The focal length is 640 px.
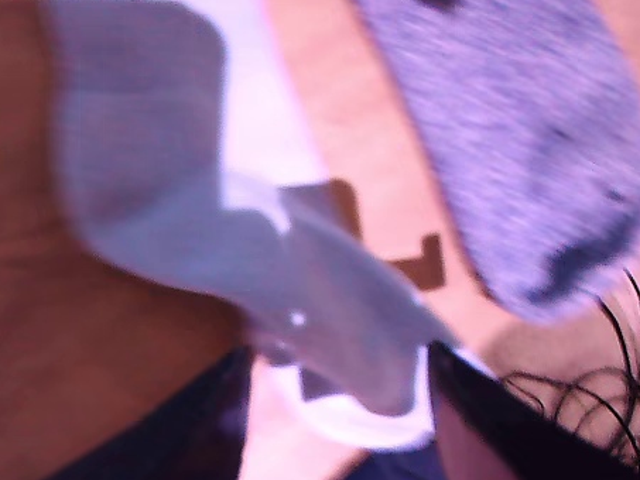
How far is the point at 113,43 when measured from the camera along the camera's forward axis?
22.3cm

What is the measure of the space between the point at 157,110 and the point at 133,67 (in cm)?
1.8

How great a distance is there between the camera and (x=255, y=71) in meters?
0.233

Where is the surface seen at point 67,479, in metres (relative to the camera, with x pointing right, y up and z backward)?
(-0.032, -0.031, -0.083)

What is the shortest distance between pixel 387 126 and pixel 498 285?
2.92 inches

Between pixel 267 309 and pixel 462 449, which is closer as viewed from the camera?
pixel 462 449

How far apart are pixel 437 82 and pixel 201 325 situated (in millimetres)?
129

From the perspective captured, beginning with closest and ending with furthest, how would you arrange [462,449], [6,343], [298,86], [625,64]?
[462,449] < [6,343] < [298,86] < [625,64]

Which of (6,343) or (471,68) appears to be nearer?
(6,343)

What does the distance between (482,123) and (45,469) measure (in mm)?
195

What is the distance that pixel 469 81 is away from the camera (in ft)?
0.827

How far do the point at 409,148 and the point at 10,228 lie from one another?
5.56 inches

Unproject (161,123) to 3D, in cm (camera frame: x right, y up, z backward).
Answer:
(-5.5, 4.1, -22.3)

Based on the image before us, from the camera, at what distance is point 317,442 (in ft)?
0.724

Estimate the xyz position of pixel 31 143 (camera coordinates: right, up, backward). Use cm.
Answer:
(-9.5, 3.2, -21.0)

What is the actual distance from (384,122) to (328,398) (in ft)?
0.340

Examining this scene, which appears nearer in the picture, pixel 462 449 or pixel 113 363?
pixel 462 449

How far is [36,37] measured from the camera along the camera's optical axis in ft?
0.707

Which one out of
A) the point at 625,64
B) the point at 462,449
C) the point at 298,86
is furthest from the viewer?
the point at 625,64

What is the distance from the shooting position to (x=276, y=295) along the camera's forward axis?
8.59 inches

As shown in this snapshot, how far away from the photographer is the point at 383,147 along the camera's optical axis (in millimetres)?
240

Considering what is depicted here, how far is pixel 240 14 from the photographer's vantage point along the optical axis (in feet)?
0.771

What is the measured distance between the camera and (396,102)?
9.54 inches
